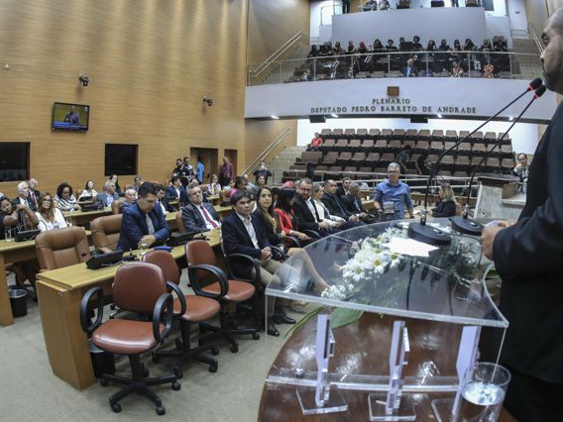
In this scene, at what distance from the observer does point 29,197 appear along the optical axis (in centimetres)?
709

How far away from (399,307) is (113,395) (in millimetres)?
2698

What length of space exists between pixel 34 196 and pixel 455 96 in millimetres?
12370

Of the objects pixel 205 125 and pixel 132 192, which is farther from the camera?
pixel 205 125

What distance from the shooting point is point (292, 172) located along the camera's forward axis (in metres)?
14.5

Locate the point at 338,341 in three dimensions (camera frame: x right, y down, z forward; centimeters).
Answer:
(18, 42, 147)

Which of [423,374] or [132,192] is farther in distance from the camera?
[132,192]

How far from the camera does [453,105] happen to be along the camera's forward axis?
1417 cm

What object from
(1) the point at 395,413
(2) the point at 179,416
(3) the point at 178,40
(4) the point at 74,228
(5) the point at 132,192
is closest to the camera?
(1) the point at 395,413

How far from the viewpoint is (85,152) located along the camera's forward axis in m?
10.7

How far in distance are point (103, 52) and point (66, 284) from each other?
961 cm

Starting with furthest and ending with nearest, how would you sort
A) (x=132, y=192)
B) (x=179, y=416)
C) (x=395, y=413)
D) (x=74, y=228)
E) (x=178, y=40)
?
1. (x=178, y=40)
2. (x=132, y=192)
3. (x=74, y=228)
4. (x=179, y=416)
5. (x=395, y=413)

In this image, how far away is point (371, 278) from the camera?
1.30 metres

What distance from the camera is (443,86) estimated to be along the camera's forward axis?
1424cm

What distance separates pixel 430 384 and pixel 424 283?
0.90ft

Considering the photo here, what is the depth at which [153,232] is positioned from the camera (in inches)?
195

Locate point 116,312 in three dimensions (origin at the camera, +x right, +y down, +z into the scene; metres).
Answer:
(-1.67, 1.02, 4.30)

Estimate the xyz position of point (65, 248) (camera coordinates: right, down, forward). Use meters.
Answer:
(-2.33, 0.40, 4.53)

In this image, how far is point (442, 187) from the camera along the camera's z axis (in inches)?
240

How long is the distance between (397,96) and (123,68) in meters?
8.63

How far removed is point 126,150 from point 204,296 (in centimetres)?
903

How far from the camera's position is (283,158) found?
1814cm

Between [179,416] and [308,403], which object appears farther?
[179,416]
